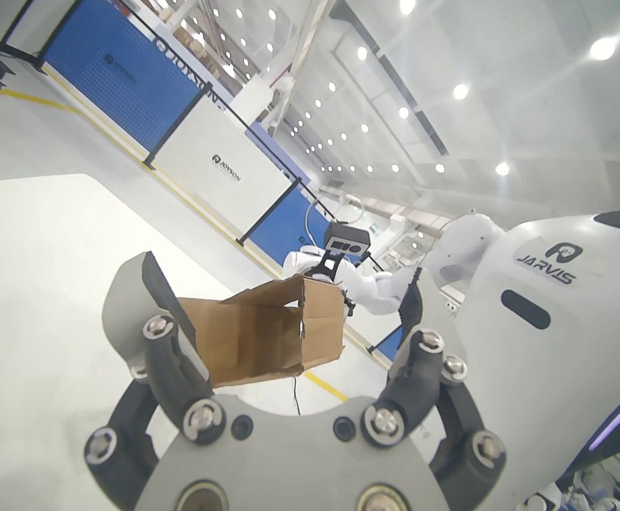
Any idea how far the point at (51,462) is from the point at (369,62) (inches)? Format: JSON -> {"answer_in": 226}
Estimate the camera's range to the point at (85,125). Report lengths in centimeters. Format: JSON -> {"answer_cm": 217}
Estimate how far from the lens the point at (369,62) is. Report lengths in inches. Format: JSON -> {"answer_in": 170}
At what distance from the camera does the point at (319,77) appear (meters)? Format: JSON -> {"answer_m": 5.47}
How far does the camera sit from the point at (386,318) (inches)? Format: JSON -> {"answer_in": 148}
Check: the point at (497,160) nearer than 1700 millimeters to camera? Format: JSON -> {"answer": false}
